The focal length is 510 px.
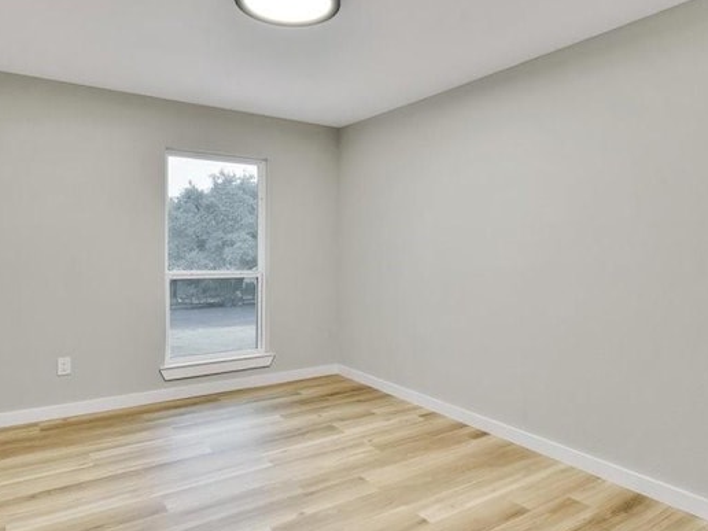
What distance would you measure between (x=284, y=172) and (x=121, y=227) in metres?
1.50

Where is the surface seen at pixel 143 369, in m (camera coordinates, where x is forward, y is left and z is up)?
(3.98, 1.65, -0.81)

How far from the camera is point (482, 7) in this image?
2.48 m

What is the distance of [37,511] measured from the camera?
7.77 ft

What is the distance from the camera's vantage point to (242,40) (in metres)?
2.85

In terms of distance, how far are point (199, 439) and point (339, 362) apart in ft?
6.41

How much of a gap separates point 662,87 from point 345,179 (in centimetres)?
285

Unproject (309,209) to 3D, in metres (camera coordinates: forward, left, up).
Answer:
(4.81, 0.43, 0.54)

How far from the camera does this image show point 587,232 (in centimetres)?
288

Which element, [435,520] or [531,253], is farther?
[531,253]

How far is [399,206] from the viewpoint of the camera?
425 cm

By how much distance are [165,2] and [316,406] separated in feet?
9.53

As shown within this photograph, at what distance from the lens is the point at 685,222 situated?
8.07ft

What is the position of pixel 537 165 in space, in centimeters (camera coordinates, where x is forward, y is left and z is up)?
(316, -113, 62)

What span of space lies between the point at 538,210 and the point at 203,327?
283cm

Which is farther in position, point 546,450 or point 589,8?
point 546,450

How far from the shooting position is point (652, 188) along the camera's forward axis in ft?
8.48

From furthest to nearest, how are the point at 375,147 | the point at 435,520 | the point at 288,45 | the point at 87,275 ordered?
1. the point at 375,147
2. the point at 87,275
3. the point at 288,45
4. the point at 435,520

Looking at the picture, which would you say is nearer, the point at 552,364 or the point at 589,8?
the point at 589,8

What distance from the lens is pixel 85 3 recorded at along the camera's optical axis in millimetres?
2400

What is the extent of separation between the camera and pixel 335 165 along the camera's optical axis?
16.2ft

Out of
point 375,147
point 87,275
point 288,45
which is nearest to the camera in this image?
point 288,45

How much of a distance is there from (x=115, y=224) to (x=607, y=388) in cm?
347
